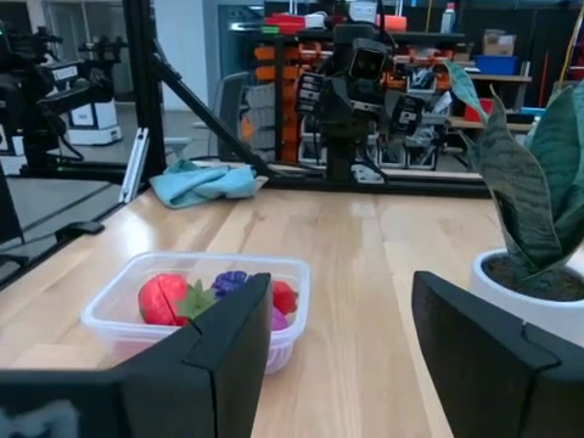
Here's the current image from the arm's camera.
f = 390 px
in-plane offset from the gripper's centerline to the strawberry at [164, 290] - 13.1 centimeters to the left, 11.9 centimeters down
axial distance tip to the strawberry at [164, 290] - 20.1 centimeters
